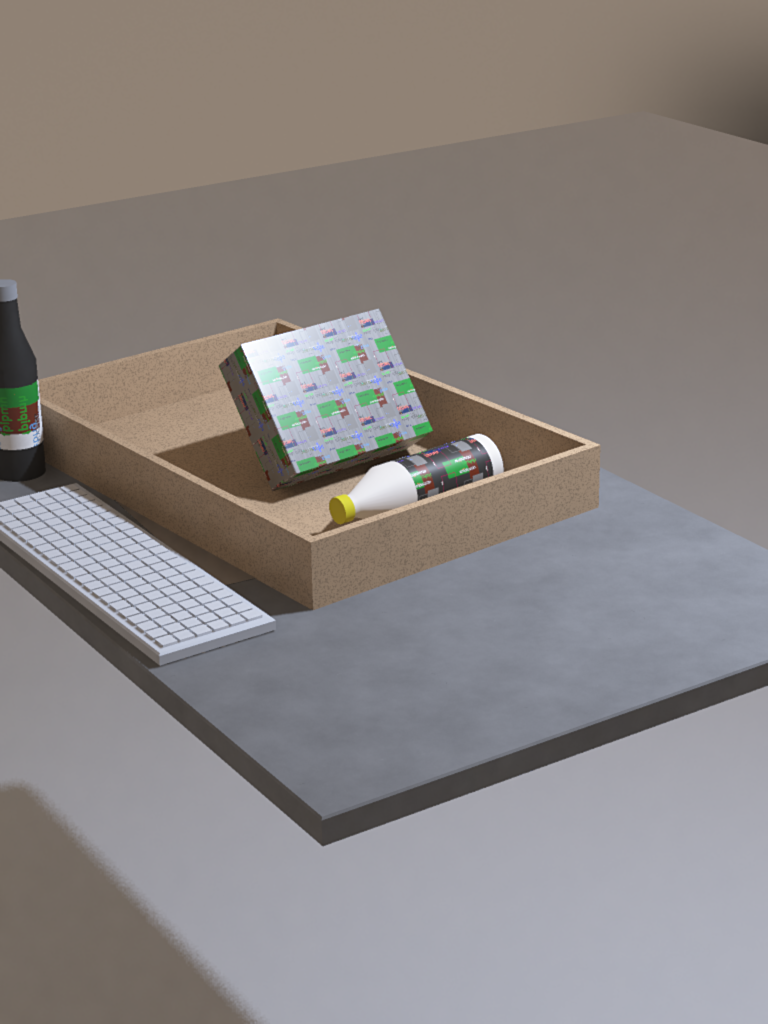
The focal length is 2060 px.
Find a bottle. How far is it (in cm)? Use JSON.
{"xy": [418, 478], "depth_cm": 223.7}
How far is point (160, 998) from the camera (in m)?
3.041
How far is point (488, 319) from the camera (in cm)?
596.7
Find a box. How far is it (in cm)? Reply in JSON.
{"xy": [324, 398], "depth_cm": 235.3}
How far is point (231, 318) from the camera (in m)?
6.012
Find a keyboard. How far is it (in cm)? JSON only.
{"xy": [127, 575], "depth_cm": 211.5}
